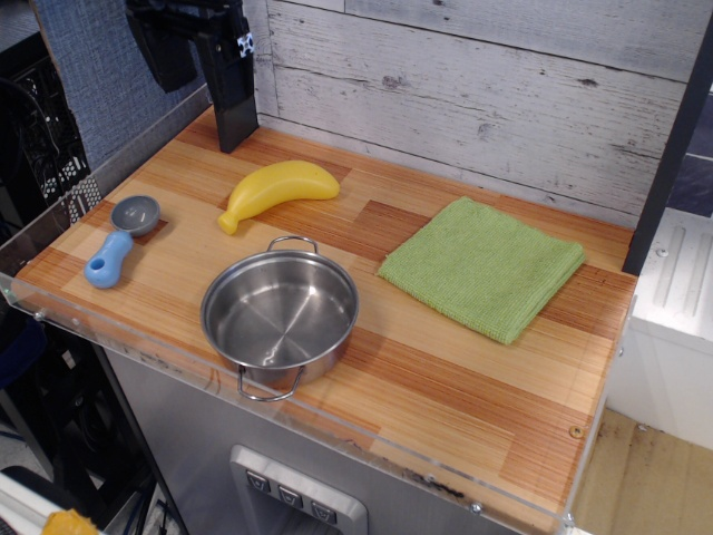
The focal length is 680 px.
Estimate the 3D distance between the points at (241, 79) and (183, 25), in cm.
4.2
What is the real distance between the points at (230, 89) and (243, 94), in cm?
1.1
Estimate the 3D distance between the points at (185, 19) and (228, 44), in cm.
4.1
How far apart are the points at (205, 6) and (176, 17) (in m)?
0.044
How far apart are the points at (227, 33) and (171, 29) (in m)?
0.049
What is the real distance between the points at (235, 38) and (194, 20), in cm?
3.9
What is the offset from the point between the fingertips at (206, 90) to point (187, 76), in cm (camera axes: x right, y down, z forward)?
-1.6, -1.3, 1.6
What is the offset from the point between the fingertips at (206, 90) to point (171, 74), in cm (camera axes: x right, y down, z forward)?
-2.3, -1.2, 0.6
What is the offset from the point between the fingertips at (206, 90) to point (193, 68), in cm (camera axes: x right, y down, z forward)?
-1.2, -1.9, 1.7
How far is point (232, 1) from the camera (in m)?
0.342
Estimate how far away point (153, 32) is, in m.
0.397
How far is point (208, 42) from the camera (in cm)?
35.3
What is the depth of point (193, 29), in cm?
37.1
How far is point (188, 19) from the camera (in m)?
0.377
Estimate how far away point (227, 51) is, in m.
0.362
